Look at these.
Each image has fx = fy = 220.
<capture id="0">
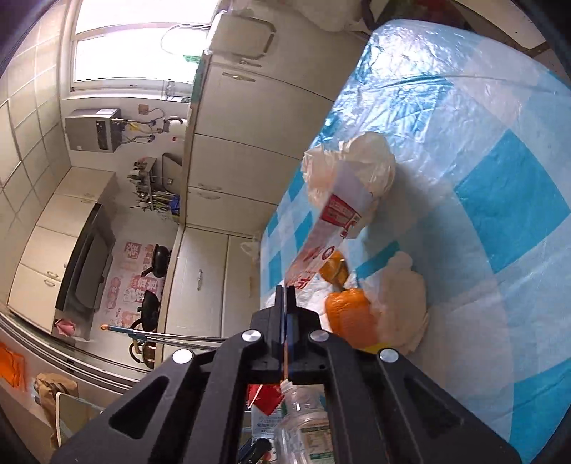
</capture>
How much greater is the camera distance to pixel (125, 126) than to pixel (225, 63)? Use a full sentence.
The depth of pixel (125, 126) exceeds that of pixel (225, 63) by 57.0 cm.

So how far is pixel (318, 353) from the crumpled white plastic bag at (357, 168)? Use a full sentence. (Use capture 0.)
The distance from pixel (318, 353) to the crumpled white plastic bag at (357, 168) is 10.5 cm.

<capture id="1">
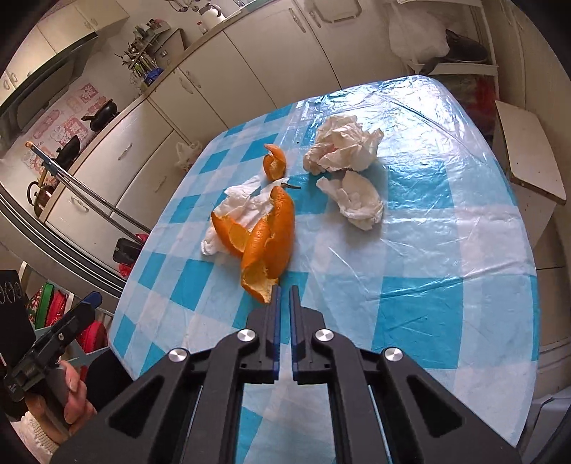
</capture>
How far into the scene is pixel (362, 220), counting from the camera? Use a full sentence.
In camera coordinates, pixel (362, 220) has a depth of 16.0 cm.

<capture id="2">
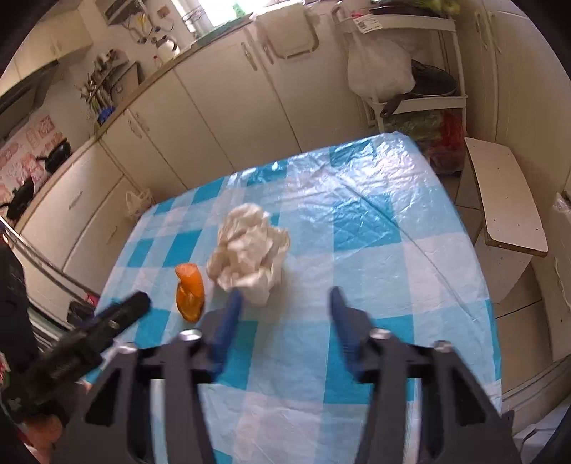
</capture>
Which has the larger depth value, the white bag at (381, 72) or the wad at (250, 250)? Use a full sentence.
Of the two, the white bag at (381, 72) and the wad at (250, 250), the farther is the white bag.

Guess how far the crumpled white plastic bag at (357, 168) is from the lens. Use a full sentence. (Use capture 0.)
The crumpled white plastic bag at (357, 168) lies at roughly 12.4 cm from the camera.

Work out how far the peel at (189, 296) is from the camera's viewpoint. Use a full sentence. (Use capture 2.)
Looking through the camera, the peel at (189, 296) is about 18.0 cm away.

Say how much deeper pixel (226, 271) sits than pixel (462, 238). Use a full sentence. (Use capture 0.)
The offset in depth of pixel (226, 271) relative to pixel (462, 238) is 135.0 cm.

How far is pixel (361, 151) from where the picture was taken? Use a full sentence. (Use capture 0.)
From the lens, pixel (361, 151) is about 12.4 cm away.

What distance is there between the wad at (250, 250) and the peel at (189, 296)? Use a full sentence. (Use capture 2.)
Measured in 3D, the distance from the wad at (250, 250) to the peel at (189, 296) is 7.5 cm.

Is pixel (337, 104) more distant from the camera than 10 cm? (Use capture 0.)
Yes.

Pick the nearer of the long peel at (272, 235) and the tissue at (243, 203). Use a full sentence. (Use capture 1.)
Of the long peel at (272, 235) and the tissue at (243, 203), the lower depth value goes to the long peel.

